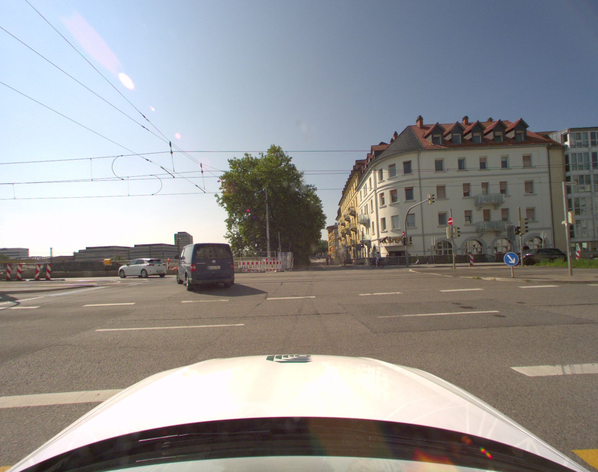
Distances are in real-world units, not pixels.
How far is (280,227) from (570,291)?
2700cm

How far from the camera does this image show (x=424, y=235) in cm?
3542

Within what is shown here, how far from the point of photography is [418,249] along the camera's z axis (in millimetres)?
35465

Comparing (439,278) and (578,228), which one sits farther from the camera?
(578,228)

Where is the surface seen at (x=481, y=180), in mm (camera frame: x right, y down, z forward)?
(22859, -6835, 36181)

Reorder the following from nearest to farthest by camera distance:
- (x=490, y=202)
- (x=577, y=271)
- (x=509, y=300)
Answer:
(x=509, y=300) < (x=577, y=271) < (x=490, y=202)

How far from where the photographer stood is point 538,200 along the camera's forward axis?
120 feet

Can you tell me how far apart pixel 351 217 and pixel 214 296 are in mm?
59332

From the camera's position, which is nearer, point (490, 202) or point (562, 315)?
point (562, 315)

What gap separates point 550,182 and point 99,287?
160 ft

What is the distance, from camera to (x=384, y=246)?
126ft

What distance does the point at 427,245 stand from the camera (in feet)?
116

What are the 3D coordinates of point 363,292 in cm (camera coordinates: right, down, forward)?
(221, 196, 951)

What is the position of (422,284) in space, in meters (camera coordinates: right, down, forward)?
(4.94, 1.95, 11.24)

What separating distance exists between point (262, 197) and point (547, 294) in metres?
28.8

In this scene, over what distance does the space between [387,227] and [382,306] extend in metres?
32.2

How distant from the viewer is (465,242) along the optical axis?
35540mm

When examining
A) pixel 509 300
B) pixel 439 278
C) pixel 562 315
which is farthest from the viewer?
pixel 439 278

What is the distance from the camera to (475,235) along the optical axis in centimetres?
3566

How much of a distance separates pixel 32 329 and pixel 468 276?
52.1 ft

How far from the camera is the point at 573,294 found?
8.65 metres

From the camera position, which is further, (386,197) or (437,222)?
(386,197)

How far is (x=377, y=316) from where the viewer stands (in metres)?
6.28
